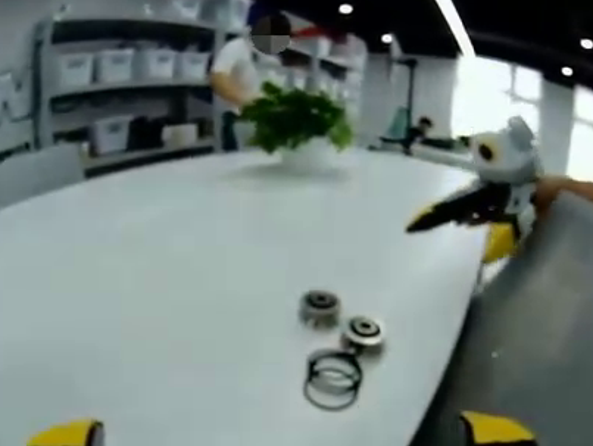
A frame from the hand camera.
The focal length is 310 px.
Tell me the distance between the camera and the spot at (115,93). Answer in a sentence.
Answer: The distance from the camera to the spot at (115,93) comes out to 2.18 m.
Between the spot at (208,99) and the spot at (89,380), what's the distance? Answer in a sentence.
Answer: The actual distance between the spot at (208,99) and the spot at (89,380) is close to 3.15 m.
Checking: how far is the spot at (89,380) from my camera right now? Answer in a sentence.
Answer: Looking through the camera, the spot at (89,380) is about 0.20 m away.
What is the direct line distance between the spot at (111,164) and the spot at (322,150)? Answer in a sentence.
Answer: The distance from the spot at (111,164) to the spot at (322,150) is 2.10 m.
